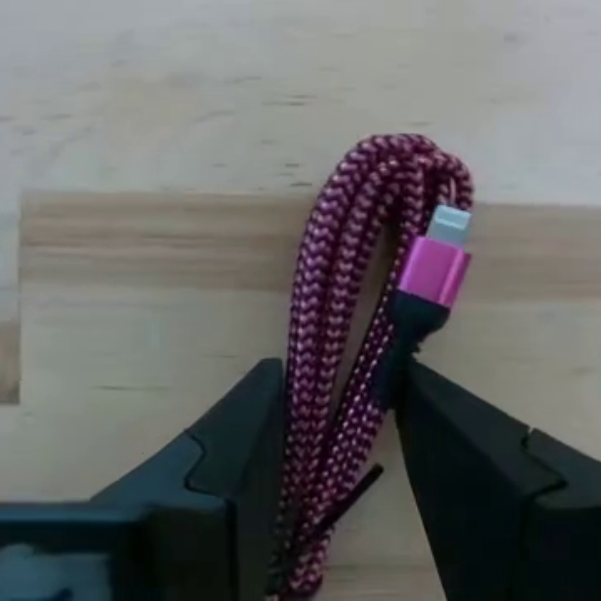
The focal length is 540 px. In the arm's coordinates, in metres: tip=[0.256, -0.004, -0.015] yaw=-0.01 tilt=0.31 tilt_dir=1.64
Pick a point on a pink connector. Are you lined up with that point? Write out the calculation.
Pink connector: at (433, 266)
Spot straight below the gripper: (352, 390)
Offset right in the image ≈ 0.014 m
Offset up in the image ≈ 0.025 m
Image right, in the arm's axes = (cos(yaw), sin(yaw)) = (cos(-0.01), sin(-0.01)) = (1.000, -0.010)
Image up, in the arm's axes = (-sin(yaw), cos(yaw)) = (0.010, 1.000)
Move = offset right × image right + offset up × image up = 0.014 × (1.000, -0.010) + 0.025 × (0.010, 1.000) = (0.014, 0.025) m
New position = tip + move = (0.256, -0.004) + (0.014, 0.025) = (0.270, 0.021) m
Distance to move = √(0.014² + 0.025²) = 0.029 m
Lined up (within 0.02 m)? 0.029 ≥ 0.02, so no
